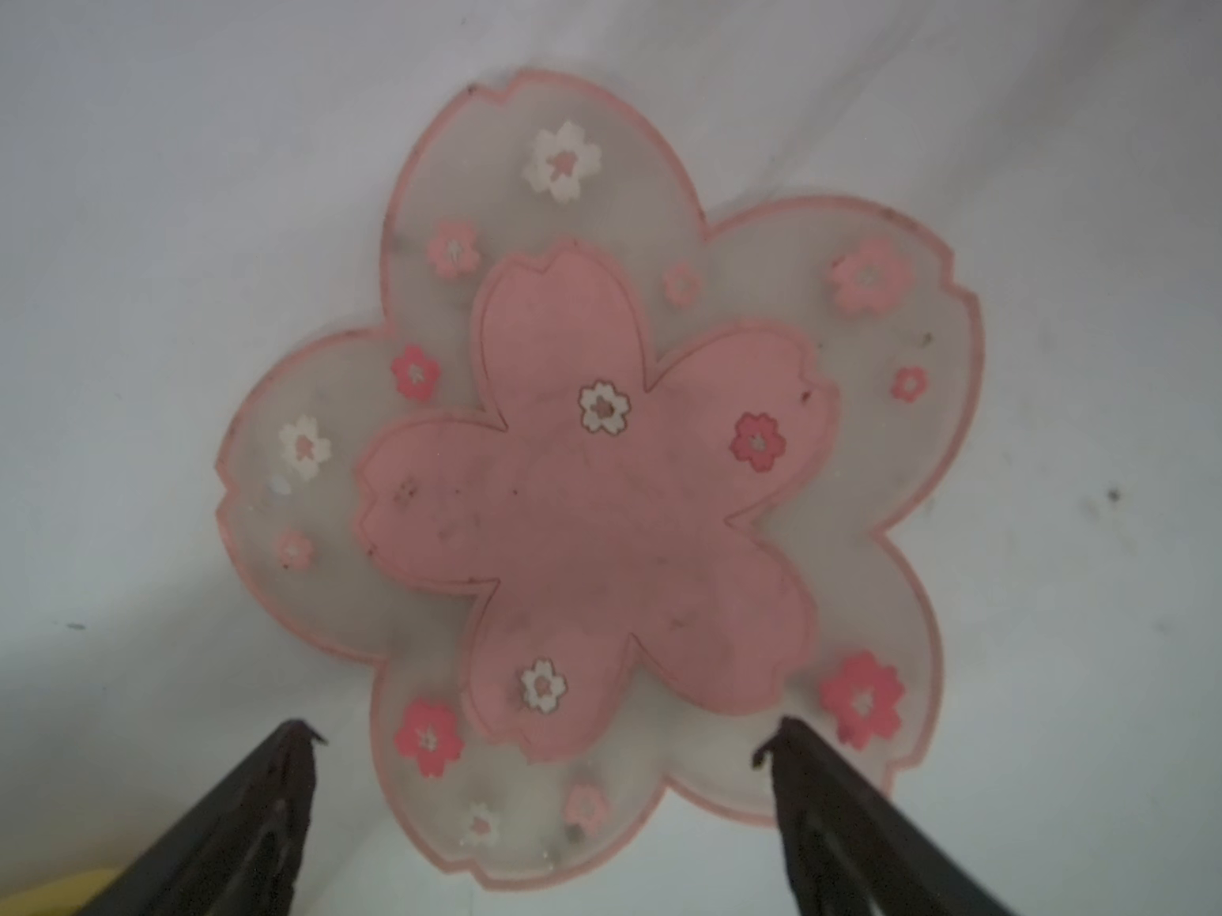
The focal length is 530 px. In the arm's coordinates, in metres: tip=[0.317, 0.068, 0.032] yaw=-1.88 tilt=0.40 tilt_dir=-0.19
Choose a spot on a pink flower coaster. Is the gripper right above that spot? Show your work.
Pink flower coaster: pixel (569, 491)
Where the gripper would land: (536, 691)
Offset right in the picture ≈ 0.007 m
Offset up in the picture ≈ 0.040 m
Picture right, in the arm's axes = (cos(yaw), sin(yaw)) = (cos(-1.88), sin(-1.88)) = (-0.304, -0.953)
Picture up, in the arm's axes = (-sin(yaw), cos(yaw)) = (0.953, -0.304)
Move = offset right × picture right + offset up × picture up = 0.007 × (-0.304, -0.953) + 0.040 × (0.953, -0.304) = (0.036, -0.019) m
Goal = tip + move = (0.317, 0.068) + (0.036, -0.019) = (0.353, 0.049) m
Distance to move = √(0.036² + (-0.019)²) = 0.041 m
Lined up (within 0.02 m)? 0.041 ≥ 0.02, so no
